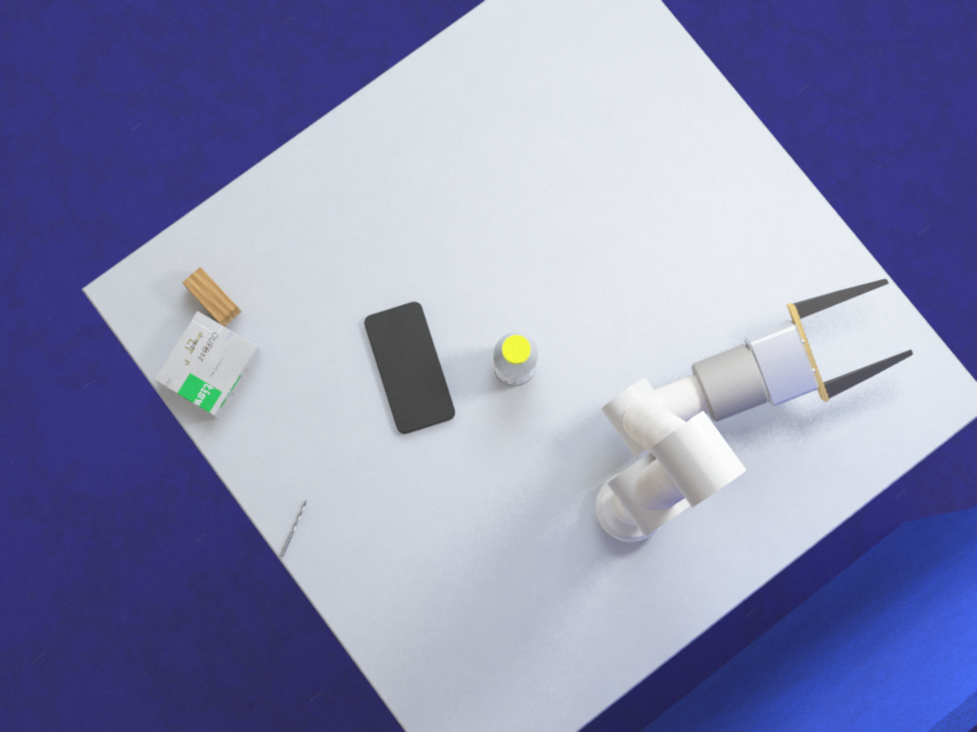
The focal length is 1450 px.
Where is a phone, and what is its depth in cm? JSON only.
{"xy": [409, 367], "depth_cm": 162.2}
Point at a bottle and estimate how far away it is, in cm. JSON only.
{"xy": [515, 359], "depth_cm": 152.4}
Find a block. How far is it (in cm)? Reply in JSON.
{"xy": [212, 296], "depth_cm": 161.4}
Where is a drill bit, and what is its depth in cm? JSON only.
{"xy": [292, 532], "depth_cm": 159.5}
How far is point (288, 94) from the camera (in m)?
2.375
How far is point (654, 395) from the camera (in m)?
1.529
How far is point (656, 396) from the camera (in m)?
1.526
